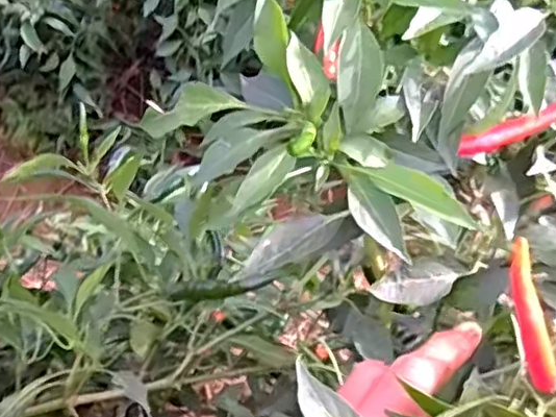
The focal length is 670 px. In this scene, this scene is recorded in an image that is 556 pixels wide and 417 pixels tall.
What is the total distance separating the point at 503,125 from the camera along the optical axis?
0.317 meters

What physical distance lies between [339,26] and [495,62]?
6.7cm

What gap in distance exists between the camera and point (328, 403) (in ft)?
0.780

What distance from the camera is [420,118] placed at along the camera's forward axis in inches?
11.81

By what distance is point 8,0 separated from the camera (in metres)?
1.146

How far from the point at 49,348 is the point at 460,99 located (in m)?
0.299

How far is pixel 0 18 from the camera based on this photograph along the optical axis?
1157 mm

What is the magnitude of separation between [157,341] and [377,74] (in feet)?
0.795

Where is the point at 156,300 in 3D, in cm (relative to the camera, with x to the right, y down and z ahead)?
(-8.1, 6.2, 44.4)

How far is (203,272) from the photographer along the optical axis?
1.482 feet

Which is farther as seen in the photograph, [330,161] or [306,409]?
[330,161]

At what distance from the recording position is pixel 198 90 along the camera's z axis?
12.12 inches

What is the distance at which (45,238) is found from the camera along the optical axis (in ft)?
2.497

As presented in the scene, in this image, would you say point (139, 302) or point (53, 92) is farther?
point (53, 92)

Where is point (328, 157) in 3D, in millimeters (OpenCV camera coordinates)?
(23, -23, 302)

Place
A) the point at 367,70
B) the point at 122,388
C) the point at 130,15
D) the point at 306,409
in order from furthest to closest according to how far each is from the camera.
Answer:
the point at 130,15
the point at 122,388
the point at 367,70
the point at 306,409

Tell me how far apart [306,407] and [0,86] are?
136.1 cm

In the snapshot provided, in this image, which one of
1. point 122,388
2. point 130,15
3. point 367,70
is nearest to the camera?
point 367,70

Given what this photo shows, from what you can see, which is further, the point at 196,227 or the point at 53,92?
the point at 53,92

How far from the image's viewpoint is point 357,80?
0.297m

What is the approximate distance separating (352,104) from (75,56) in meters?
1.029

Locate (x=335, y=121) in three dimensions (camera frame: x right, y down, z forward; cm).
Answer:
(2.5, -3.8, 29.9)

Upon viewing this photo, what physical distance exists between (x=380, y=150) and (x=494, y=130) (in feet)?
0.182
